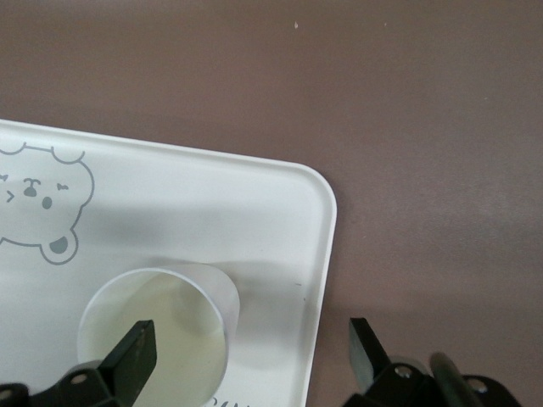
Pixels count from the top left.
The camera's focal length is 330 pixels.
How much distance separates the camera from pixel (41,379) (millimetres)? 252
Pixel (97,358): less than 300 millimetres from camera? yes
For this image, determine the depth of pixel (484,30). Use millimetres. 234
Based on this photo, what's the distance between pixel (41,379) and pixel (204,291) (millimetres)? 184
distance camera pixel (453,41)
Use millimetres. 235
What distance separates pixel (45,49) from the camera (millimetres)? 263
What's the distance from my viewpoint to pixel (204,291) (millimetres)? 177
